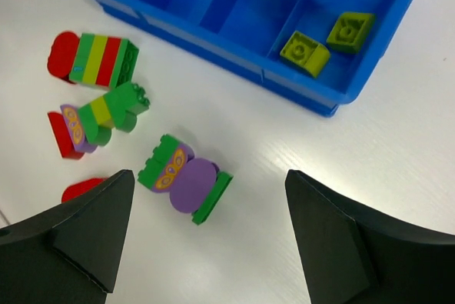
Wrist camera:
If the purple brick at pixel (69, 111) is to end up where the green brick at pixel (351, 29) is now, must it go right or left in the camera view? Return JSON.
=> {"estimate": "right"}
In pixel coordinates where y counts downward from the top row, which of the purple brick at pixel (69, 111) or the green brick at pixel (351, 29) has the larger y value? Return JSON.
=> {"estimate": "the purple brick"}
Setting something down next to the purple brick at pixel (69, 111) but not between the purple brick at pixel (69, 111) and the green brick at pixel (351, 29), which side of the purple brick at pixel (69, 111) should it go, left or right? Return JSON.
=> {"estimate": "left"}
